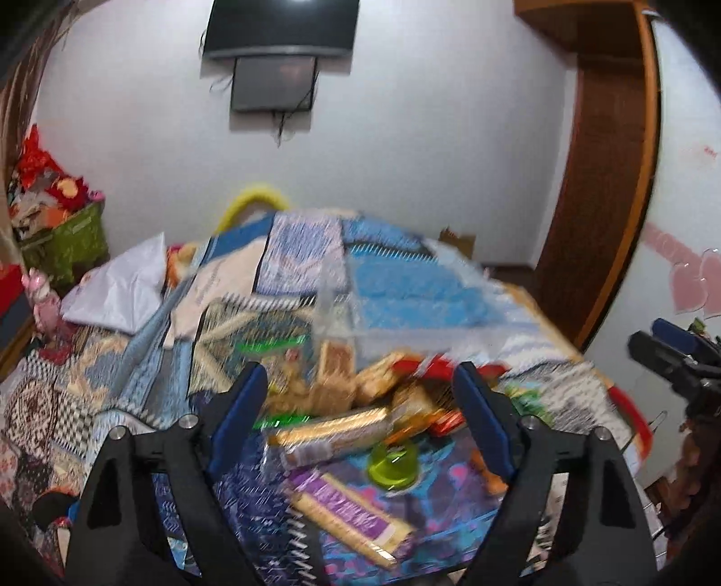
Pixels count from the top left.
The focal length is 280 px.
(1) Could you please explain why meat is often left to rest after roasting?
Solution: Resting lets the juices settle back through the meat, so it stays moist when it is carved.
(2) How far into the scene is the bed seen at (406, 293), counting from the camera (m)?
Solution: 0.48
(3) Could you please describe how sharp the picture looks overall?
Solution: Rather soft and slightly blurry
(4) What's the distance from my viewpoint to point (584, 252) (m)?
Solution: 1.50
(5) How much distance separates the camera from point (386, 161) (m)?
Solution: 1.36
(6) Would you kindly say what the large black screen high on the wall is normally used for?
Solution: Watching programmes or videos
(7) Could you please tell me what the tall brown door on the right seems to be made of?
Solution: Wood, by the look of it
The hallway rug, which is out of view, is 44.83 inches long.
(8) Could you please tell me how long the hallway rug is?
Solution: The hallway rug is 44.83 inches long.
